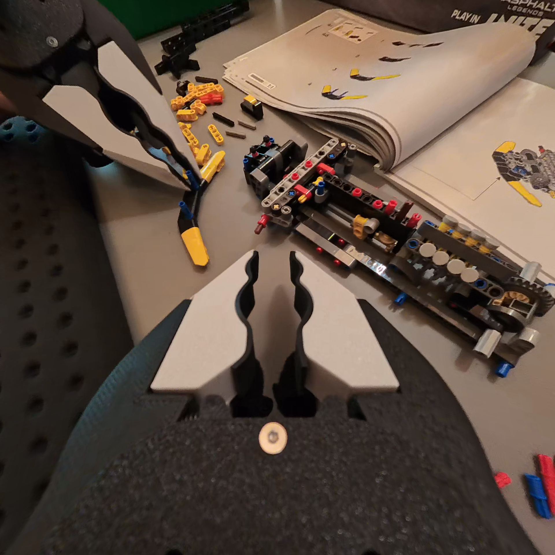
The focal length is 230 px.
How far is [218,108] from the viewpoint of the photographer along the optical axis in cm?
26.8

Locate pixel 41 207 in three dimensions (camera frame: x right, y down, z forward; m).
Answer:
(-0.201, -0.059, 0.198)

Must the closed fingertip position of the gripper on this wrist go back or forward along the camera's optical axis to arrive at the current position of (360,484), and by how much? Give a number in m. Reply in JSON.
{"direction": "back", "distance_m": 0.109}

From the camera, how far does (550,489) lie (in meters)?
0.11

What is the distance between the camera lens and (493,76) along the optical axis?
0.20 m

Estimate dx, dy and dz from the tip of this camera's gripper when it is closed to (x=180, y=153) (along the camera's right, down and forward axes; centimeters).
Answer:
(-7.9, -8.7, 4.0)

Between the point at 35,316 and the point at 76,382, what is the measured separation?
0.06m

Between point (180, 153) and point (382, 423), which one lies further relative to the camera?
point (180, 153)

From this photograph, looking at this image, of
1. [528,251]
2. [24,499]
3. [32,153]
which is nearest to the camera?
[24,499]

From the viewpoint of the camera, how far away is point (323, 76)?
26.7 cm

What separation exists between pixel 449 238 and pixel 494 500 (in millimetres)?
133

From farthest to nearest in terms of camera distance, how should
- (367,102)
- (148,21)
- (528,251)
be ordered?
(148,21), (367,102), (528,251)

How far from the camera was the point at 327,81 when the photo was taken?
0.26 m

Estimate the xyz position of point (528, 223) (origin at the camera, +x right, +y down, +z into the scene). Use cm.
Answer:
(18.5, -4.0, 17.1)

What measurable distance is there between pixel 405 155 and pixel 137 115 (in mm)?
224

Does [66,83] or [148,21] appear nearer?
[66,83]

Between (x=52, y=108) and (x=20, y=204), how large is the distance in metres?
0.10

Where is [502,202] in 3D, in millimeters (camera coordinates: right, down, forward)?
(174, -58, 180)

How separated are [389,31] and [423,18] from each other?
0.04 metres

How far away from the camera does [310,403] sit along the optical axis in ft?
0.46

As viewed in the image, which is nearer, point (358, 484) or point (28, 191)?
point (358, 484)

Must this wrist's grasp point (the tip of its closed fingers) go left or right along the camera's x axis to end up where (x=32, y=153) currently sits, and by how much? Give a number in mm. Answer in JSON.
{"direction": "left", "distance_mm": 239}

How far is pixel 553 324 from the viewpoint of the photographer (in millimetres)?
145

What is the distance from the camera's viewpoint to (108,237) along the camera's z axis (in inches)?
8.11

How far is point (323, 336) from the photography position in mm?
78

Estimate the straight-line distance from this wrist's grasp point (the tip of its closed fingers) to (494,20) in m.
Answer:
0.35

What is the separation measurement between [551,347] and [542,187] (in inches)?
5.05
